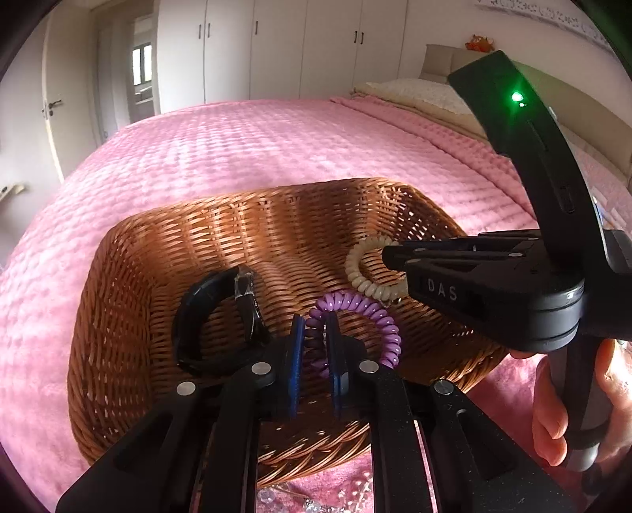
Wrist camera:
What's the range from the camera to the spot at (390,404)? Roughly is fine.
6 centimetres.
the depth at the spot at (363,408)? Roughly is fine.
7 centimetres.
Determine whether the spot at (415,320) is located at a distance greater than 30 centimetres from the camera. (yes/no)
No.
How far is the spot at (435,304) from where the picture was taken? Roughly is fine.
8 centimetres.
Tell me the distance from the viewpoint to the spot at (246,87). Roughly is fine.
144 centimetres.
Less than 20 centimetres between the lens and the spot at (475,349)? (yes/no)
Yes.
